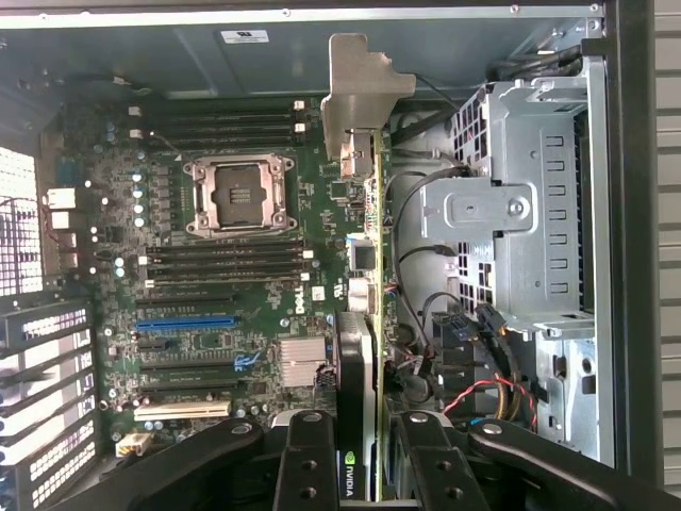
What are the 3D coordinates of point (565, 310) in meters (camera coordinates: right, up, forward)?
(0.176, -0.039, 0.325)

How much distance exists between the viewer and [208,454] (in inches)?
3.47

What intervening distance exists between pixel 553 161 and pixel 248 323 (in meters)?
0.295

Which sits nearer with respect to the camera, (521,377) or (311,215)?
(521,377)

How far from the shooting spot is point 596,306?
25.8 cm

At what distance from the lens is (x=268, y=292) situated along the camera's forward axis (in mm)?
395

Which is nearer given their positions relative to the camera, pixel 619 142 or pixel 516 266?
pixel 619 142

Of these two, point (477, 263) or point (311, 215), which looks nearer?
point (477, 263)

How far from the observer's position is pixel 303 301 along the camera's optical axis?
0.397 meters

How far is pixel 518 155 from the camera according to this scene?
12.64 inches

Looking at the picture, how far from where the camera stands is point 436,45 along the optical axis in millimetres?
297

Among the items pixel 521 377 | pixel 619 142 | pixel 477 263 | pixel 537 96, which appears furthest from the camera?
pixel 477 263

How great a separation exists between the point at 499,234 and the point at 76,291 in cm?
37.3

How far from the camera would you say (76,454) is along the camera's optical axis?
1.154ft

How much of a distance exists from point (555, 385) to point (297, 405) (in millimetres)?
225

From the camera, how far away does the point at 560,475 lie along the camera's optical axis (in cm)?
8.4

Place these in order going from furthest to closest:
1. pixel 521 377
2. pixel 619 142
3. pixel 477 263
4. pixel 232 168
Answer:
pixel 232 168 > pixel 477 263 > pixel 521 377 > pixel 619 142

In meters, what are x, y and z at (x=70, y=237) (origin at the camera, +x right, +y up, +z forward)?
(-0.240, 0.020, 0.370)

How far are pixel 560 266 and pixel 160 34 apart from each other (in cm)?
32.8

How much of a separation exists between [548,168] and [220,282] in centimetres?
29.5

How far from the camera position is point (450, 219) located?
31.9cm

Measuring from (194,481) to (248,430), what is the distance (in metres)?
0.017

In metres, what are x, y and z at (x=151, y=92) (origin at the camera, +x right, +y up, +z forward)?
(-0.168, 0.150, 0.371)
